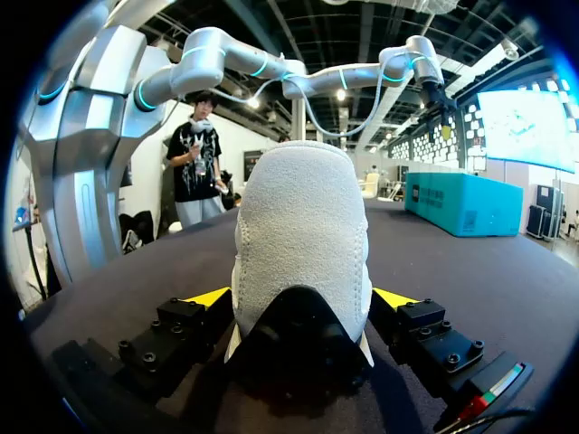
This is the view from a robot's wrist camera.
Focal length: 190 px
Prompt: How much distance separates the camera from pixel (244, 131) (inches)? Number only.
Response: 184.4

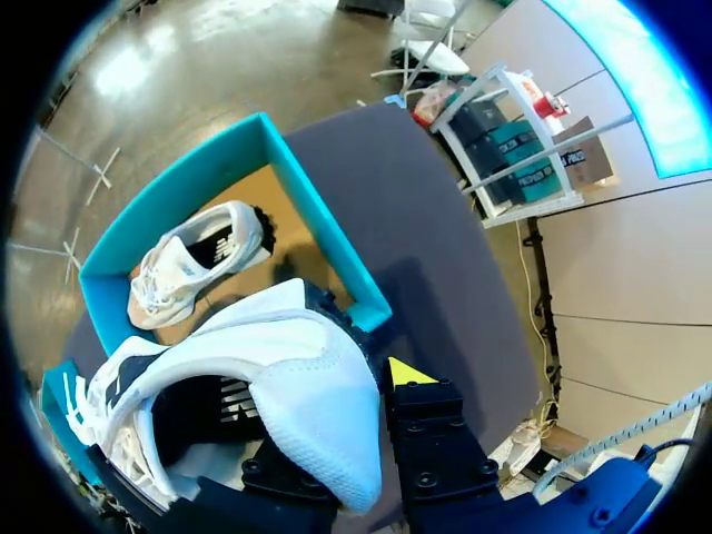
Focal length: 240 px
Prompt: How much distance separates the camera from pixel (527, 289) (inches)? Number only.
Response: 63.6

